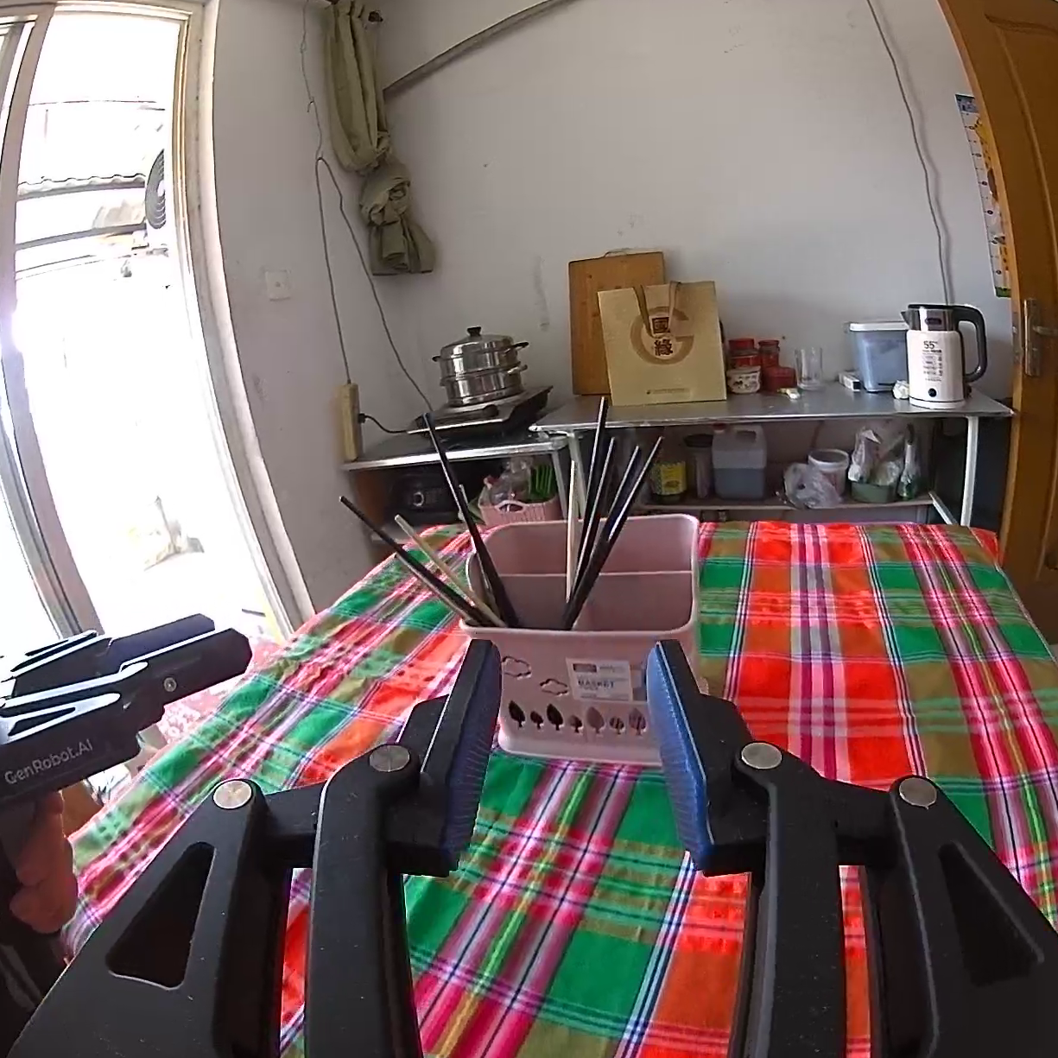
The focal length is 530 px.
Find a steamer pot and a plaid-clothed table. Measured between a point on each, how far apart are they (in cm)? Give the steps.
Steamer pot: at (482, 367), depth ≈ 146.1 cm
Plaid-clothed table: at (875, 634), depth ≈ 39.9 cm
Gap across the image ≈ 74.4 cm
Depth gap = 146.1 - 39.9 = 106.2 cm
Total distance = √(gap across the image² + depth gap²) = √(74.4² + 106.2²) = 129.7 cm
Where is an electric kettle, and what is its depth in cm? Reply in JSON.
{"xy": [940, 353], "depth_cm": 92.7}
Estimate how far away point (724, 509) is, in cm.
154.2
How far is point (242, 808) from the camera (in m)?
0.060
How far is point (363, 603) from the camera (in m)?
0.605
